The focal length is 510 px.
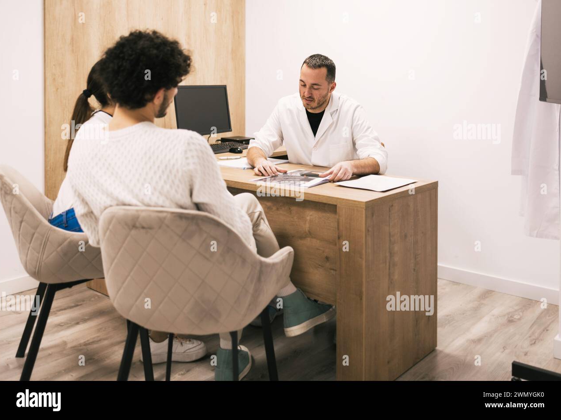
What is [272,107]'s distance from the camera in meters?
4.12

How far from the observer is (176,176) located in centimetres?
131

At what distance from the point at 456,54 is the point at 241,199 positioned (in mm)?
1980

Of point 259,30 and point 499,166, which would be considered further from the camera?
point 259,30

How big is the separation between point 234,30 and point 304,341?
2729 millimetres

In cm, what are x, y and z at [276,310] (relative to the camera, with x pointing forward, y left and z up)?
(258, 2, -50)

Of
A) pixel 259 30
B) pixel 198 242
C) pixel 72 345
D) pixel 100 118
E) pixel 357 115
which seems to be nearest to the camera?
pixel 198 242

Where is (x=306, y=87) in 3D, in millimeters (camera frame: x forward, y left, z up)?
(2699, -136, 642)

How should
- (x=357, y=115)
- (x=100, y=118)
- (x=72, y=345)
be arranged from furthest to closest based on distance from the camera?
(x=357, y=115), (x=72, y=345), (x=100, y=118)

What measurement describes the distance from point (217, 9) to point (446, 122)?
1977mm

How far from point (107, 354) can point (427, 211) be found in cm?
153

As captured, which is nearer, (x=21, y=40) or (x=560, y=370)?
(x=560, y=370)

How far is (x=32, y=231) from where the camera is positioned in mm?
1751

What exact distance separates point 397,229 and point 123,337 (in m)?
1.37

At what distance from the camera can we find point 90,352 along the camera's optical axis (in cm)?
228

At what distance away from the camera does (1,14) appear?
276 cm

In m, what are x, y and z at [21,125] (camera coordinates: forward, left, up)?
(2.91, 1.46, 0.48)

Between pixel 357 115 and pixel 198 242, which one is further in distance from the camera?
pixel 357 115

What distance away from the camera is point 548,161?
2.02 meters

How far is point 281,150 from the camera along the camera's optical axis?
3.51 metres

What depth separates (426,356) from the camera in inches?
89.5

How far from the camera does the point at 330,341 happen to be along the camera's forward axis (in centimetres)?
243
